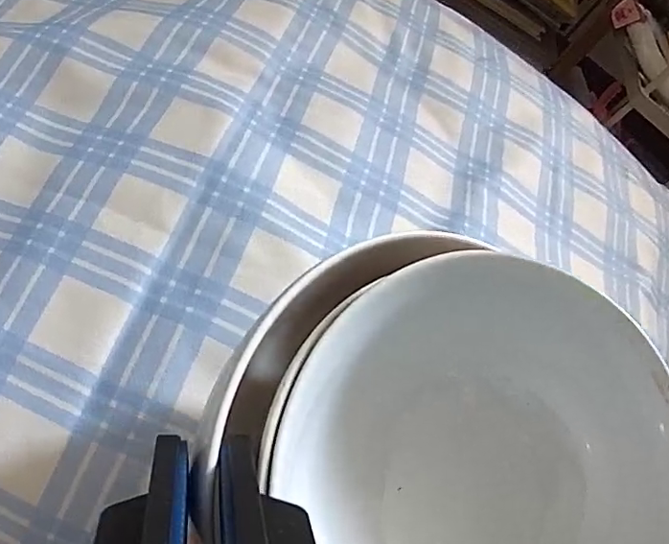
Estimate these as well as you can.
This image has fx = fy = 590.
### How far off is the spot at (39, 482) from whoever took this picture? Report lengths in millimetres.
approx. 168 mm

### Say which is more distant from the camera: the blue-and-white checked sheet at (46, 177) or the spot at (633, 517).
the blue-and-white checked sheet at (46, 177)

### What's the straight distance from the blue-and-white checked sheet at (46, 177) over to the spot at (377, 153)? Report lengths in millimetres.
approx. 158 mm

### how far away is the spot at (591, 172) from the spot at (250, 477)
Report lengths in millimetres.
approx. 352 mm

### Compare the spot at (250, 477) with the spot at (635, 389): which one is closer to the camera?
the spot at (250, 477)

